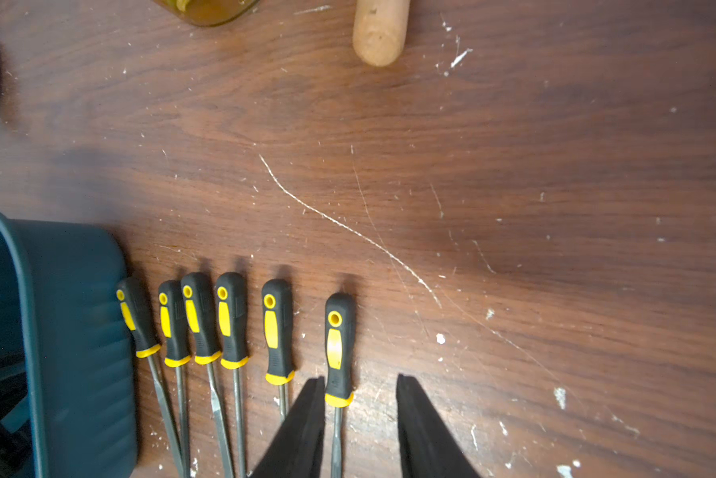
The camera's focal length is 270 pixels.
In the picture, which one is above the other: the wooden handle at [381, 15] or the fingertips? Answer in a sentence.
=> In the picture, the wooden handle at [381, 15] is above the fingertips.
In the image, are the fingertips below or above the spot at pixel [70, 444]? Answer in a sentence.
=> The fingertips appear above the spot at pixel [70, 444] in the image.
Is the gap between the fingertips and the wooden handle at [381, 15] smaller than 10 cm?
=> No
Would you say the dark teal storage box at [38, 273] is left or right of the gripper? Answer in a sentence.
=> To center on the dark teal storage box, the arm must translate left.
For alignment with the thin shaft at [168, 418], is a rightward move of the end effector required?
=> No
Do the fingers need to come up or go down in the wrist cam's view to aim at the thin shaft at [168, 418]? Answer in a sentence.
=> As shown by the wrist cam, the gripper reaches the thin shaft at [168, 418] in aim by moving down.
